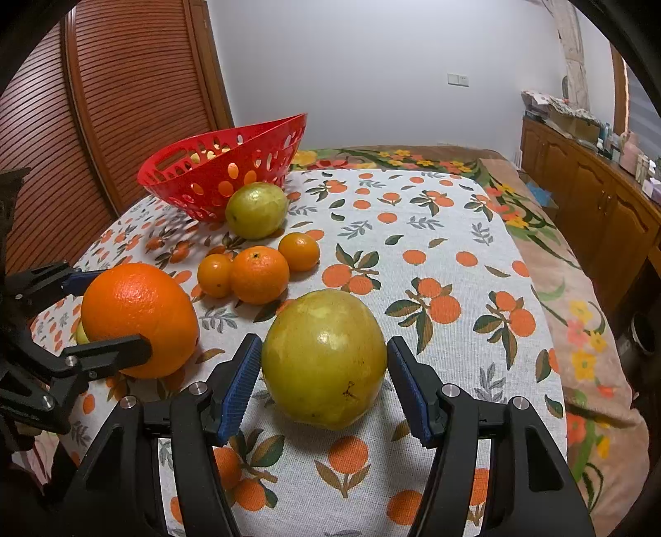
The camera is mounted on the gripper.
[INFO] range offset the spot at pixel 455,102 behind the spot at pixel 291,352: 136 cm
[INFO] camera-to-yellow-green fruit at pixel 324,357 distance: 9 cm
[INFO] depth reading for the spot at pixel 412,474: 9 cm
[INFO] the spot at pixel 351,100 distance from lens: 168 cm
